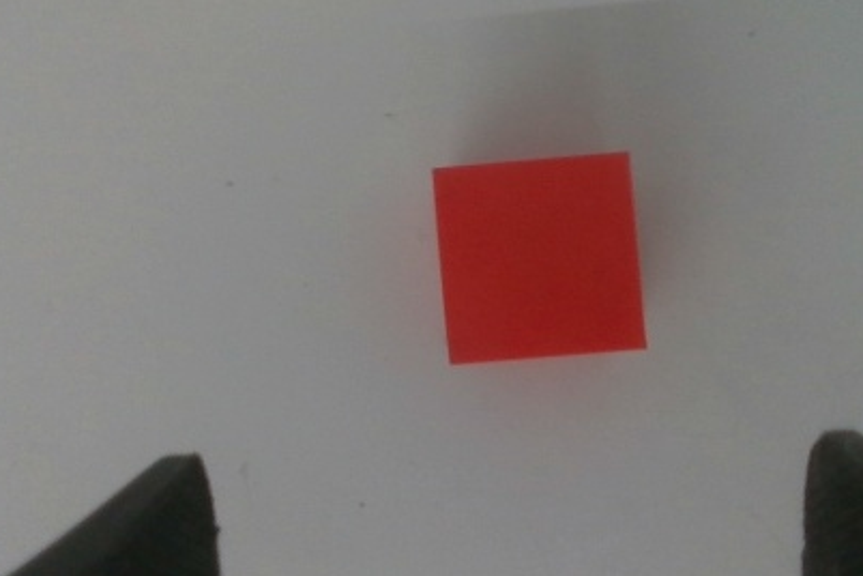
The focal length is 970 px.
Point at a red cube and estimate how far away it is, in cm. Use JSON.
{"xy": [537, 256], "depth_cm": 23.9}
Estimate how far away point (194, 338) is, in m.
0.292
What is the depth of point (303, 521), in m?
0.290
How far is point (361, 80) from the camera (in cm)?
29.3
